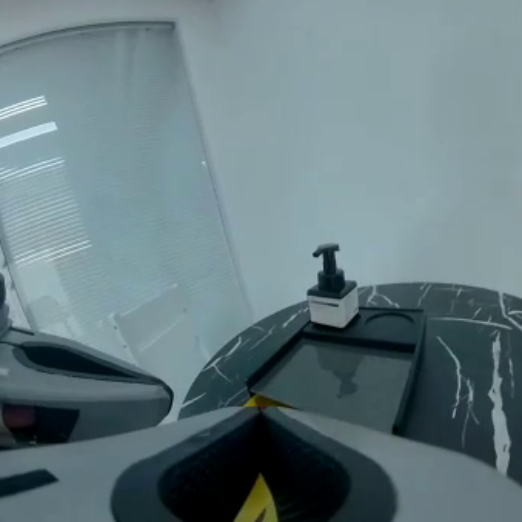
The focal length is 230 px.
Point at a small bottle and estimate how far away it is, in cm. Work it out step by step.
Location: (334, 305)
Endpoints: (332, 244), (332, 327)
Apparent size = 327 - 244 = 83 px
Physical size: about 14.0 cm
Distance = focal length * physical size / apparent size = 230 * 14.0 / 83 = 38.8 cm
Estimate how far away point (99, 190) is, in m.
0.915
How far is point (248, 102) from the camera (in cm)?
96.8
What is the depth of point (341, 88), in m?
0.666
